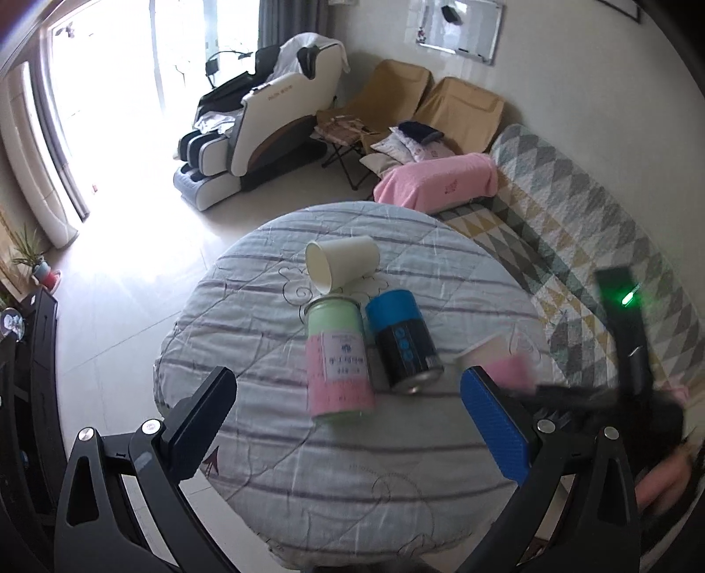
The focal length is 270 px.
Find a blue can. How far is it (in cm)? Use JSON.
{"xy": [412, 362], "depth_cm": 26.9}
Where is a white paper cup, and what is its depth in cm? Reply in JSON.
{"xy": [334, 263], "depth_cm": 33.6}
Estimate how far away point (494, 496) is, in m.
0.222
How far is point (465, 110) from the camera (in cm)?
117.6
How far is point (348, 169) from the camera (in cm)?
190.1
